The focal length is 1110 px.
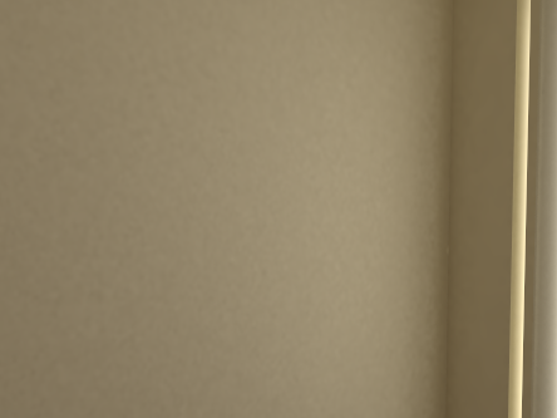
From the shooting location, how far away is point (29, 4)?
138 inches

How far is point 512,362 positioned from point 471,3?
1.49 metres

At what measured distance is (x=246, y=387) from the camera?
404 cm

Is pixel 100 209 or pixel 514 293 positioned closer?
pixel 100 209

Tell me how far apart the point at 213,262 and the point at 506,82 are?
143 centimetres

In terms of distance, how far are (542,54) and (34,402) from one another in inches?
89.1

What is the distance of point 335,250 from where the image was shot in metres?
4.29

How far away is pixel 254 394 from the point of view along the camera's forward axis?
13.3 ft

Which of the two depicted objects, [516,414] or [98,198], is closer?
[98,198]

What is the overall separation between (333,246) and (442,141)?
2.43 ft

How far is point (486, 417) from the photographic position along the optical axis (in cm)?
452

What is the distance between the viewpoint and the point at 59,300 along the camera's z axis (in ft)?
11.8

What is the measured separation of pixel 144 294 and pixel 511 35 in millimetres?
1803

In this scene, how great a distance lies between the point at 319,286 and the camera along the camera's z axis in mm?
4245

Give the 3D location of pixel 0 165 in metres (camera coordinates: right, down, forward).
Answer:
(-0.82, -0.13, 3.47)

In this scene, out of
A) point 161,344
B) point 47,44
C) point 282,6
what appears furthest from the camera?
point 282,6

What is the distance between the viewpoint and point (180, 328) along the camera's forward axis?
386cm

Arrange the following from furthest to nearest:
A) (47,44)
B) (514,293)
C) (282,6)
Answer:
(514,293) > (282,6) > (47,44)

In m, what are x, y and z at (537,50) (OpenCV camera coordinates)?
(1.01, -0.62, 4.32)

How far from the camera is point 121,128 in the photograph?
372 cm

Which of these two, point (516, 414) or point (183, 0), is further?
point (516, 414)

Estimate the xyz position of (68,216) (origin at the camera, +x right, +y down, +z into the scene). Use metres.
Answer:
(-0.65, 0.03, 3.60)

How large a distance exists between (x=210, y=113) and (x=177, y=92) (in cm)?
15
